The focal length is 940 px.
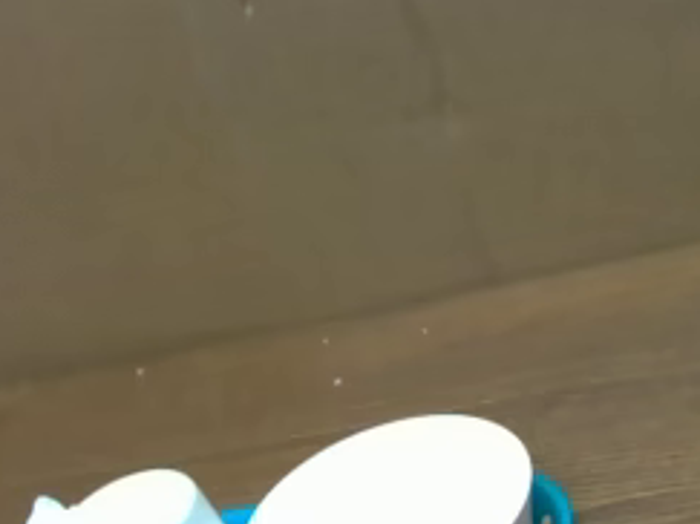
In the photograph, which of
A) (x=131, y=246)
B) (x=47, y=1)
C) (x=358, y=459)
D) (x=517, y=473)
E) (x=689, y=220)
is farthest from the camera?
(x=131, y=246)

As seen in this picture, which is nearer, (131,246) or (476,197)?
(476,197)

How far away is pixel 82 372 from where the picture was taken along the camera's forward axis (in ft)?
2.57

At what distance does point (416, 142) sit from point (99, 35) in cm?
22.4

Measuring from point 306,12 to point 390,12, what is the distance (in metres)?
0.05

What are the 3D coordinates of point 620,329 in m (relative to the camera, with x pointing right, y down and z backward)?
(0.157, 0.039, -0.527)

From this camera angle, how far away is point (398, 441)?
40.5 cm

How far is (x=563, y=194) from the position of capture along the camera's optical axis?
60.3 centimetres

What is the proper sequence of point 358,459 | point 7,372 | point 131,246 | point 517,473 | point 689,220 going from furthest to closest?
point 7,372 > point 131,246 > point 689,220 > point 358,459 > point 517,473

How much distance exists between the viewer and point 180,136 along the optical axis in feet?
2.19

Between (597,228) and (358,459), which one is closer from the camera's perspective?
(358,459)

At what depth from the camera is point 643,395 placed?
0.46 meters

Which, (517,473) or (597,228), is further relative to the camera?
(597,228)

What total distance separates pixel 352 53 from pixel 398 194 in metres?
0.10

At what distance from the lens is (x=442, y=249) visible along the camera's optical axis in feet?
2.12

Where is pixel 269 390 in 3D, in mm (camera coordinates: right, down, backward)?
(-52, 85, -625)

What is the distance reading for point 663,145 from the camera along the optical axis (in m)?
0.57

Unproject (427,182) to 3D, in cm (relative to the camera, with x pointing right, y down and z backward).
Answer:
(5.4, -5.3, -62.8)

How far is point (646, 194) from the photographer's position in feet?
1.93

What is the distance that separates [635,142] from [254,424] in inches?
11.61

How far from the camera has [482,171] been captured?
2.011 feet

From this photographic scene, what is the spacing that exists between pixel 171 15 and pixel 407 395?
29.2 cm

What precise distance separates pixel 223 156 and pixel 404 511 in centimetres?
36.3
